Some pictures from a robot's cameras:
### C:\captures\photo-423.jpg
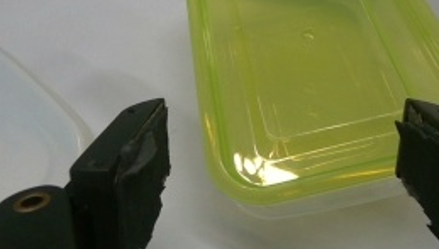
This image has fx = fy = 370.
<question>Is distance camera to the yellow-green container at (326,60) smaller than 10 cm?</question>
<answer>No.</answer>
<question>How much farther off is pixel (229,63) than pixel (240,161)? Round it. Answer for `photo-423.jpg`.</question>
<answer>3 cm.</answer>
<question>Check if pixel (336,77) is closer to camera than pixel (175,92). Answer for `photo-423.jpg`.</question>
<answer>Yes.</answer>
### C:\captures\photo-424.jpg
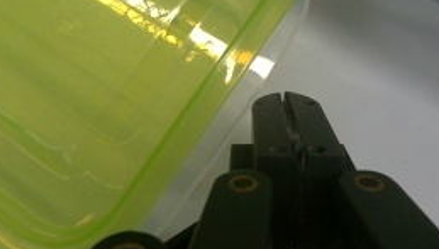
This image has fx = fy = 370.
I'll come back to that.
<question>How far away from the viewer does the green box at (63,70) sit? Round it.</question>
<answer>14 cm.</answer>
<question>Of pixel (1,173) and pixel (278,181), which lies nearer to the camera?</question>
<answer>Pixel (278,181).</answer>
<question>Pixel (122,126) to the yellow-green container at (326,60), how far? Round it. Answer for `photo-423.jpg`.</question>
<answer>15 cm.</answer>
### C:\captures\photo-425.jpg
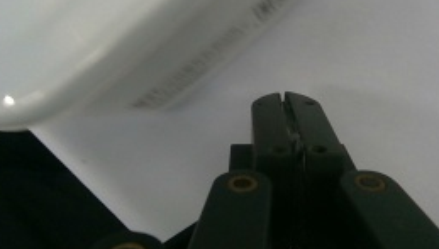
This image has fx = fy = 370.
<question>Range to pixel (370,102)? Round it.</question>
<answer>12 cm.</answer>
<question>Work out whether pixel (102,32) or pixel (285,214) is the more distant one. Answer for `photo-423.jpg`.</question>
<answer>Pixel (102,32).</answer>
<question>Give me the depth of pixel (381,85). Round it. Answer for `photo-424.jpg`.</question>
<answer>14 cm.</answer>
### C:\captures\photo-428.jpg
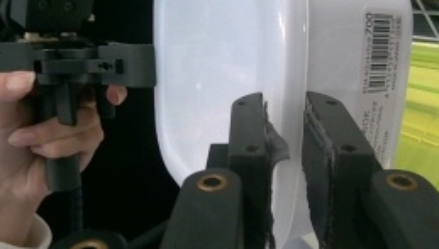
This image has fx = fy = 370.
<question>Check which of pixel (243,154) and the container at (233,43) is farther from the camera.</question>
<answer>The container at (233,43).</answer>
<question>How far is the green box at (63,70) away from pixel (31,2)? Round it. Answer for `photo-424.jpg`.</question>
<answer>3 cm.</answer>
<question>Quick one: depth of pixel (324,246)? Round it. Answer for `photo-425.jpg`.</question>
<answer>8 cm.</answer>
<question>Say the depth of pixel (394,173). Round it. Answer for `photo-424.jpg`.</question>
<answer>13 cm.</answer>
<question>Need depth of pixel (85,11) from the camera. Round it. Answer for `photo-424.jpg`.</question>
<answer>15 cm.</answer>
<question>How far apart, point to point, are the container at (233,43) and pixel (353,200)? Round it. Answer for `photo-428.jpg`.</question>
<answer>9 cm.</answer>
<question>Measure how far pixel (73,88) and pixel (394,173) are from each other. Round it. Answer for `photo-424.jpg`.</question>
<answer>12 cm.</answer>
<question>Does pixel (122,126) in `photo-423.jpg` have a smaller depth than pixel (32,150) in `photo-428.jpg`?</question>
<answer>Yes.</answer>
